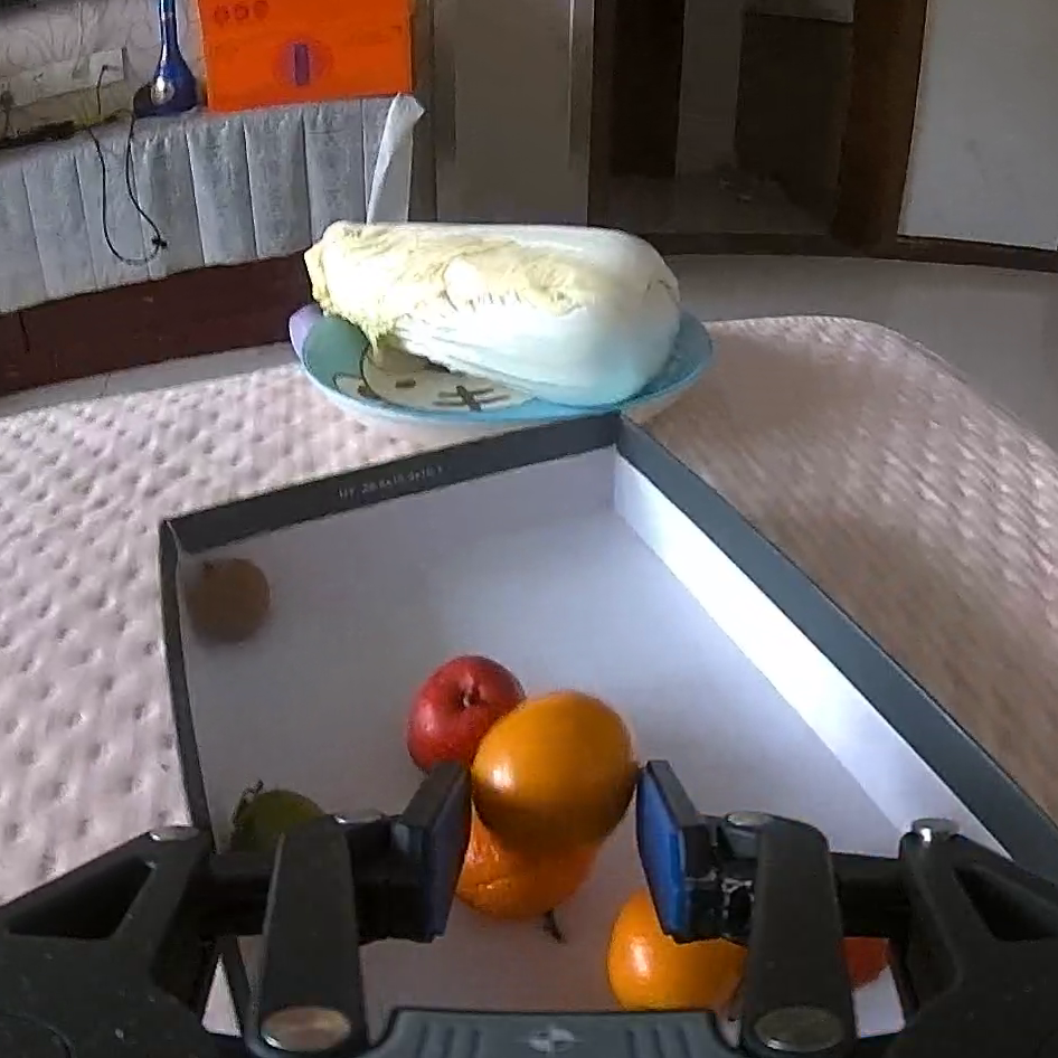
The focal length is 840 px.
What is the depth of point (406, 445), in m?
0.377
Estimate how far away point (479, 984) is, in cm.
17.8
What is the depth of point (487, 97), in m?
1.753
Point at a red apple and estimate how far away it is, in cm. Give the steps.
Location: (460, 707)
Endpoints: (414, 762), (496, 662)
Apparent size = √((496 − 414)² + (762 − 662)²) = 129 px
Real size ≈ 3.4 cm
Depth = focal length × real size / apparent size = 840 × 3.4 / 129 = 22.1 cm
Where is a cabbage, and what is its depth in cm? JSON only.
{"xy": [497, 304], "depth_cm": 36.2}
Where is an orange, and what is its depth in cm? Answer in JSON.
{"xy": [555, 768], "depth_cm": 14.3}
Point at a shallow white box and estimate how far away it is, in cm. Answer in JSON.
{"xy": [782, 578], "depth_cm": 24.1}
